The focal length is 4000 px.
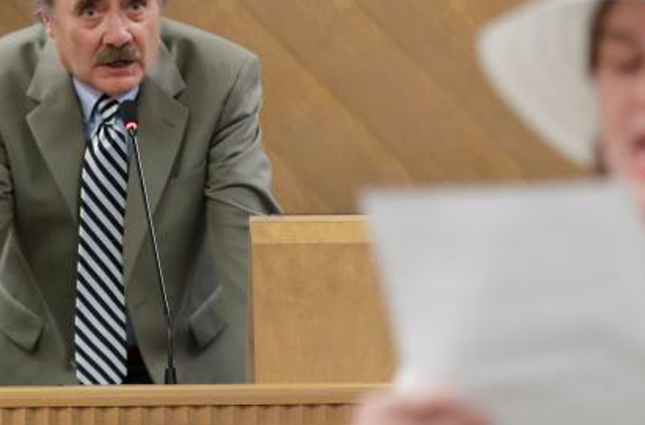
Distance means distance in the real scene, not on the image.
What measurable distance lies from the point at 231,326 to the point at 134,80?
22.2 inches

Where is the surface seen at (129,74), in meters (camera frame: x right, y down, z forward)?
(-0.38, -0.27, 7.80)

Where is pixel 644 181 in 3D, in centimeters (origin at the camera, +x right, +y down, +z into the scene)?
(21, -2, 258)

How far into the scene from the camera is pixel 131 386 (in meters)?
6.44

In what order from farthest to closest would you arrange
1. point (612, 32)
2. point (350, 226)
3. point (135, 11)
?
point (135, 11), point (350, 226), point (612, 32)

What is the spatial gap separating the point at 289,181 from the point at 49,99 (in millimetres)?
3217

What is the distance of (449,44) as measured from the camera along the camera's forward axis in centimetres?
1103

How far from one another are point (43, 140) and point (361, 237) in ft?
4.09

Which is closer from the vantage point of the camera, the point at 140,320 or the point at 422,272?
the point at 422,272

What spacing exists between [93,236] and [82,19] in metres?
0.51

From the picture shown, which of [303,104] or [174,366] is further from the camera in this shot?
[303,104]

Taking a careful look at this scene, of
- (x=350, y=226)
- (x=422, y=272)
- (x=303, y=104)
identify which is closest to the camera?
(x=422, y=272)

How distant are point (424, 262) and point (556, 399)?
0.12 meters

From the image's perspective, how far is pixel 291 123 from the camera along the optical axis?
10971 millimetres

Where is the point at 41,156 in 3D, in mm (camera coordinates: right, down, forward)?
(-543, -109, 7750)

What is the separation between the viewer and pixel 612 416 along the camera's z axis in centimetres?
226

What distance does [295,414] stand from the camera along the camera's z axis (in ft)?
20.9

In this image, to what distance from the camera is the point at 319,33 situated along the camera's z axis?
11.0m

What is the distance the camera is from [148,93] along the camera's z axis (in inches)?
311

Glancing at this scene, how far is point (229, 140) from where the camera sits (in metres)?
7.87

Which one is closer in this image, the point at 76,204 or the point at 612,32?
the point at 612,32

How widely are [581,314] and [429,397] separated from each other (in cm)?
10

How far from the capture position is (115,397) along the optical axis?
6337 millimetres
